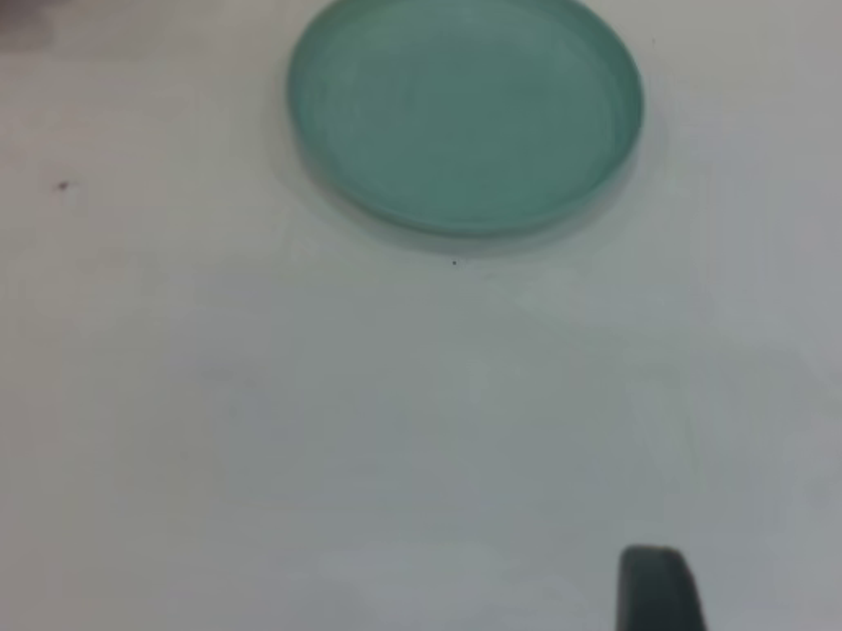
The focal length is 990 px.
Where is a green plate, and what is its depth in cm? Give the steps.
Pixel: (468, 102)
Opposite edges: (290, 102), (643, 102)
Size in the image = 643 − 290 = 353 px
Physical size ≈ 20.2 cm
Depth = focal length × physical size ÷ size in the image = 990 × 20.2 ÷ 353 = 56.7 cm
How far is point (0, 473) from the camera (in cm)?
45.1
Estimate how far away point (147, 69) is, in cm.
58.6
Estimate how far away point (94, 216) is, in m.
0.529
